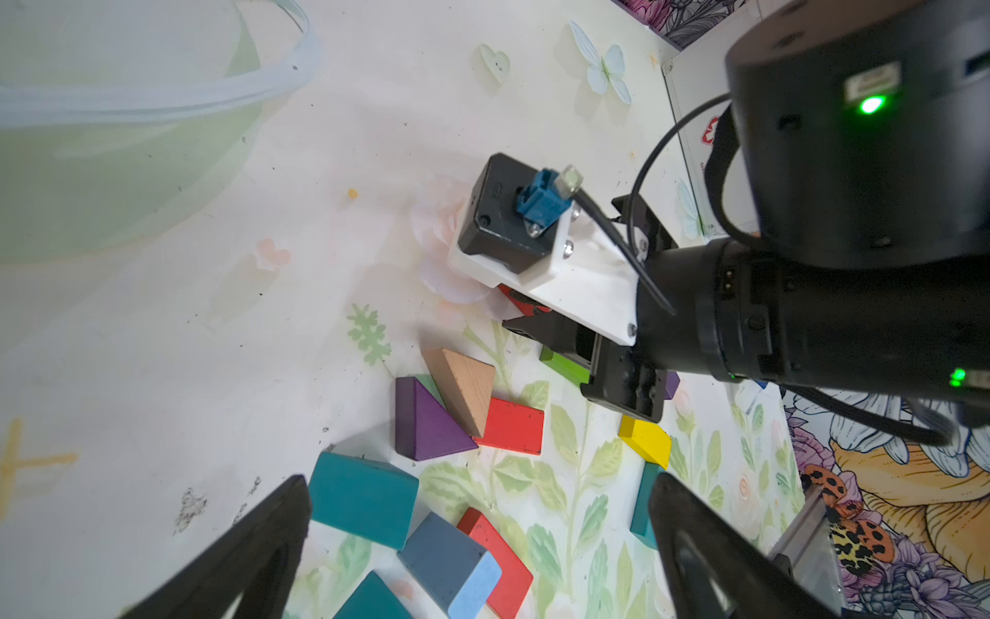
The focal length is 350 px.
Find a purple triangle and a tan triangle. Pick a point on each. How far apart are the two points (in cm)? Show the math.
Purple triangle: pixel (431, 435), depth ~ 19.1 cm
Tan triangle: pixel (465, 377), depth ~ 21.1 cm
Gap across the image ~ 3.1 cm
Depth gap = 21.1 - 19.1 = 2.0 cm
Total distance = sqrt(gap across the image**2 + depth gap**2) = sqrt(3.1**2 + 2.0**2) = 3.7 cm
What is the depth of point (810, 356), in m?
0.128
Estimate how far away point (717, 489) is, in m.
0.404
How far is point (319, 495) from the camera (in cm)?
17.6
